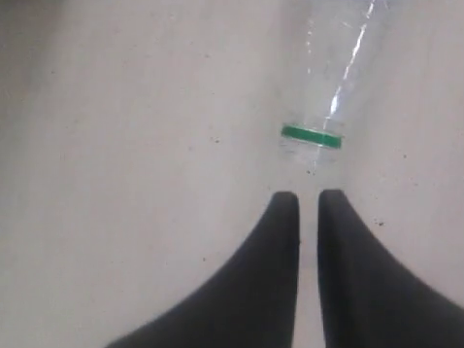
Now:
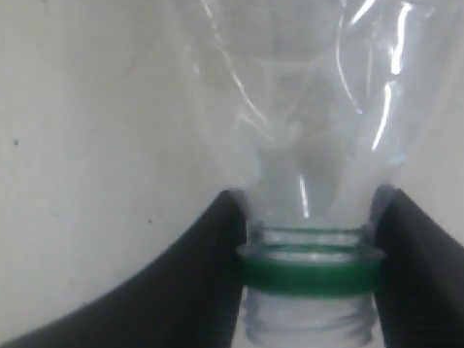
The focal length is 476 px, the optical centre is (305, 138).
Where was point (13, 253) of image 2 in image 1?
[194, 115]
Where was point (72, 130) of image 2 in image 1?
[236, 65]
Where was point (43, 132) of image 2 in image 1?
[223, 63]
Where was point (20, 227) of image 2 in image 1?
[201, 104]
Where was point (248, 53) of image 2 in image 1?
[323, 46]
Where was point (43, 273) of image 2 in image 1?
[204, 127]
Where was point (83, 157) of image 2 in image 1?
[237, 79]
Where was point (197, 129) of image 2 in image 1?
[291, 77]
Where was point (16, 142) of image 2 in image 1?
[210, 65]
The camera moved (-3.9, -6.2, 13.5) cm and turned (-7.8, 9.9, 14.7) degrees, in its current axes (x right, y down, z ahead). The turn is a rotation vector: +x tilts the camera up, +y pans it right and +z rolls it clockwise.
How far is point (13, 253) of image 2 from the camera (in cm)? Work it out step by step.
Same point in image 1: (194, 115)
Lens distortion: small
With the camera's turn undone = (194, 115) rotated by (7.8, -9.9, -14.7) degrees = (90, 89)
Disparity in y = 89 - 253 = -164 px
Pixels from centre = 89 - 138 = -49 px
Depth = (focal length * move down - pixels from centre * move ahead) / disparity = (476 * (-6.2) - (-49) * 13.5) / (-164) = (-2951.2 - (-661.5)) / (-164) = -2289.7 / (-164) = 14.0 cm
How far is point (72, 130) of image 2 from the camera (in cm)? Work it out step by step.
Same point in image 1: (236, 65)
Lens distortion: small
With the camera's turn undone = (236, 65) rotated by (7.8, -9.9, -14.7) degrees = (120, 25)
Disparity in y = 25 - 130 = -105 px
Pixels from centre = 25 - 138 = -113 px
Depth = (focal length * move down - pixels from centre * move ahead) / disparity = (476 * (-6.2) - (-113) * 13.5) / (-105) = (-2951.2 - (-1525.5)) / (-105) = -1425.7 / (-105) = 13.6 cm
